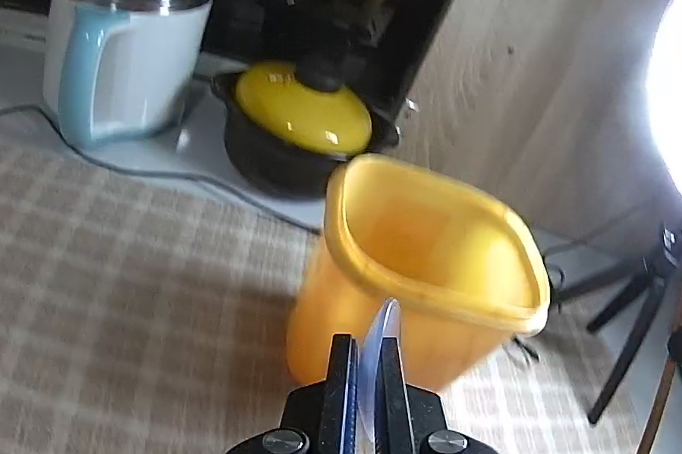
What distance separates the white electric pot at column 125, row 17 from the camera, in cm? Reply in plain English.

The estimated depth of the white electric pot at column 125, row 17 from the camera is 32.6 cm.

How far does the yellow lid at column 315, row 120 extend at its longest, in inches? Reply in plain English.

The actual length of the yellow lid at column 315, row 120 is close to 5.6 in.

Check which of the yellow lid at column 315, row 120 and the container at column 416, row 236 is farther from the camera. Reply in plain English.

Of the yellow lid at column 315, row 120 and the container at column 416, row 236, the camera is farther from the yellow lid.

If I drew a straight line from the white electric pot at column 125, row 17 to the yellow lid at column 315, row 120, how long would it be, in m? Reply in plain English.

From the white electric pot at column 125, row 17 to the yellow lid at column 315, row 120 it is 0.196 m.

